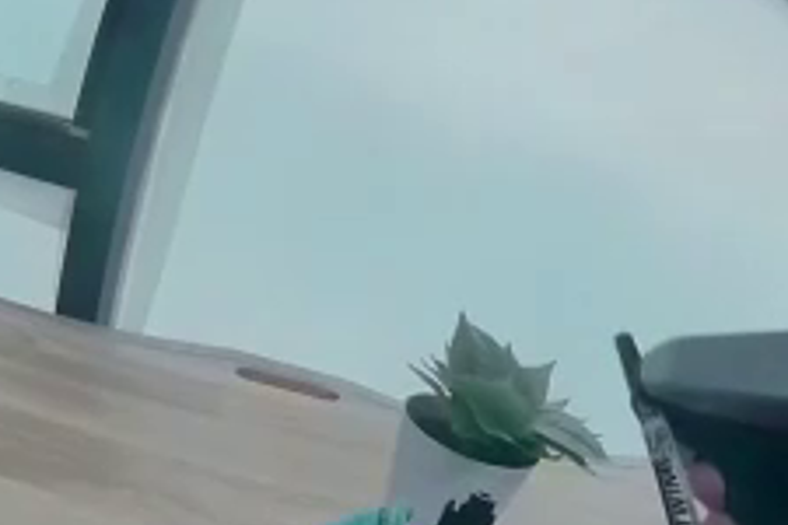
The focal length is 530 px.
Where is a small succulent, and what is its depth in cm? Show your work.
Pixel: (488, 411)
Opposite edges: (430, 367), (598, 461)
Size in the image = √((598 - 430)² + (461 - 367)²) = 193 px
Physical size ≈ 13.7 cm
Distance = focal length · physical size / size in the image = 530 · 13.7 / 193 = 37.6 cm
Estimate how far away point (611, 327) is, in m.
1.046
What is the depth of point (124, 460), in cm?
36.6
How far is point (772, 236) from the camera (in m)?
1.038
